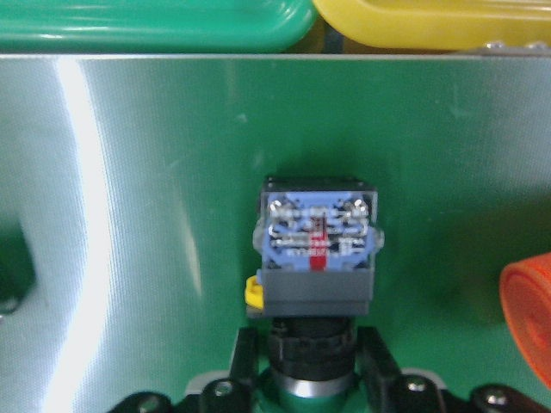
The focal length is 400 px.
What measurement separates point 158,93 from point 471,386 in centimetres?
16.3

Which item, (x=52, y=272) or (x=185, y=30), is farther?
(x=185, y=30)

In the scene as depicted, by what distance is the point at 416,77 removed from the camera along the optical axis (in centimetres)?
12.9

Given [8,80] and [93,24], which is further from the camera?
[93,24]

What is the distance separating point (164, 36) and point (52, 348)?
0.429ft

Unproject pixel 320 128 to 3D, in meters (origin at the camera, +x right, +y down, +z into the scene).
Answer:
(0.014, -0.026, 0.132)

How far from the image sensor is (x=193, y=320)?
15.0 cm

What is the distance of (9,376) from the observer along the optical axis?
155 mm

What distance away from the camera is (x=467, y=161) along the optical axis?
0.137 meters

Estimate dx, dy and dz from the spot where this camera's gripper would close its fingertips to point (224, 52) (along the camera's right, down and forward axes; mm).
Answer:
(-34, -122, 8)

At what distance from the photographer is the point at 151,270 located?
0.144 m

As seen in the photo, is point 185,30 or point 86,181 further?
point 185,30

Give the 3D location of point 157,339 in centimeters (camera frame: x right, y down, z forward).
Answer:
(-4.5, 5.1, 15.2)

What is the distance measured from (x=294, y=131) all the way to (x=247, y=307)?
0.061 m

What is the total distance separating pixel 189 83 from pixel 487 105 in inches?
3.83

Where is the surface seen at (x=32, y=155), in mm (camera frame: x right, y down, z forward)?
(-81, -17, 131)

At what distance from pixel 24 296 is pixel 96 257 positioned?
3.2 centimetres

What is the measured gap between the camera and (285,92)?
12.8cm

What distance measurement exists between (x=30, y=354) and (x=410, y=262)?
14.8cm

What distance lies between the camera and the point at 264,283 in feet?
0.407

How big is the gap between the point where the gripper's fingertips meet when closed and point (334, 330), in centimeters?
3.7

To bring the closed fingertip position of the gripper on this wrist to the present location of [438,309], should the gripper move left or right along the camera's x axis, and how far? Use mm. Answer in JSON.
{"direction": "right", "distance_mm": 50}

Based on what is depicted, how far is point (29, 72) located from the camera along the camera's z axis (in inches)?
4.90

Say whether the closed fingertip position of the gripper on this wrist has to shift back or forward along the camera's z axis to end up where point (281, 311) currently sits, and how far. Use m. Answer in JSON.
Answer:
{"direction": "back", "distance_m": 0.034}

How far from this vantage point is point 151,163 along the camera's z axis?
0.134 meters
